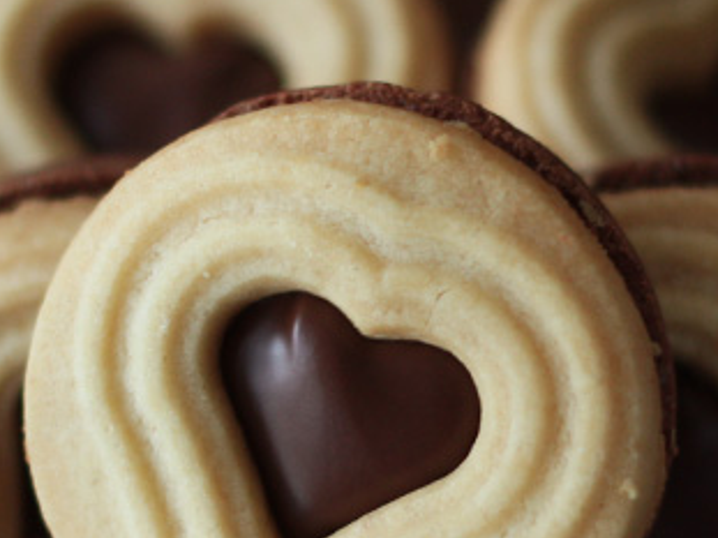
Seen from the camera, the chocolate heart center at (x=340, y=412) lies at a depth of 0.172 meters.
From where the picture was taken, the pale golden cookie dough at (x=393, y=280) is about 0.166 meters away.
